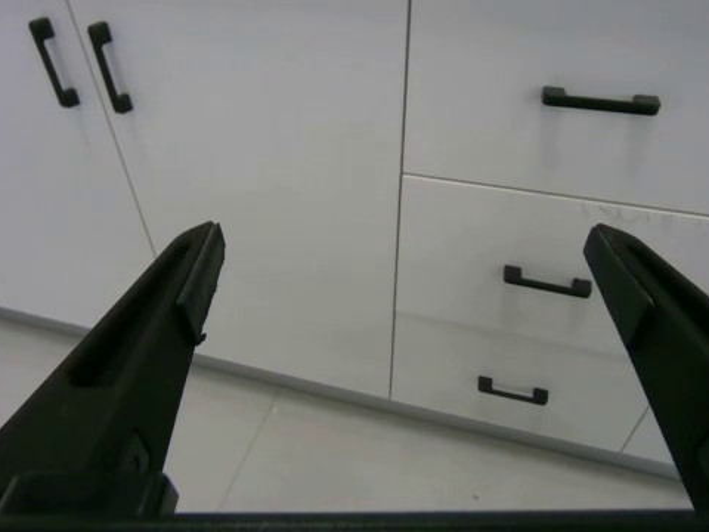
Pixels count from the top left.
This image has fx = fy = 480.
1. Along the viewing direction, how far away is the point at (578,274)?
Its depth is about 0.551m.
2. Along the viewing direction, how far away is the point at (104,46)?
Its depth is about 0.571m.
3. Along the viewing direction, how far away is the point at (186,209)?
Its depth is about 0.667m.
